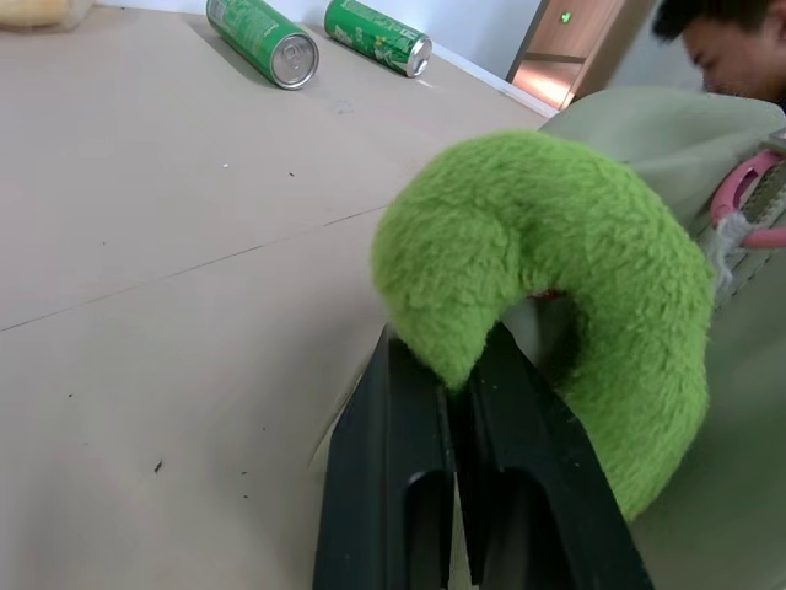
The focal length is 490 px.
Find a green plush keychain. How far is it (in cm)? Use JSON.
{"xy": [513, 215], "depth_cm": 6.8}
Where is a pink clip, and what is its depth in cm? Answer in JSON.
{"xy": [727, 202], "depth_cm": 10.3}
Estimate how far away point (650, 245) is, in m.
0.069
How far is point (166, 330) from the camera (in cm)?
20.8
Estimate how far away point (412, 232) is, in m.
0.067
